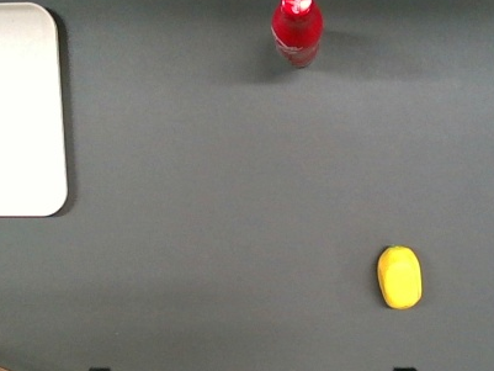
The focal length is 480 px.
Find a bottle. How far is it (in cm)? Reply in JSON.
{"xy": [296, 22], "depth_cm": 42.2}
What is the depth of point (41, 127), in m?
0.605
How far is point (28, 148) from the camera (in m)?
0.609
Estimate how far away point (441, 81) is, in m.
0.582
